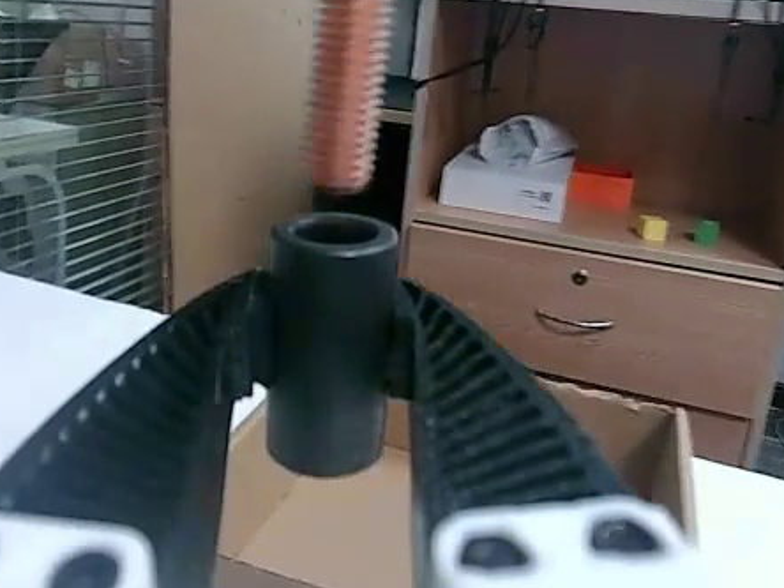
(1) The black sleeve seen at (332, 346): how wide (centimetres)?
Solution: 1.9 centimetres
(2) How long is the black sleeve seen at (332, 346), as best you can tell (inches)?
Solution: 1.8 inches
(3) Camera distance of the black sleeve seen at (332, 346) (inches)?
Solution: 5.0 inches
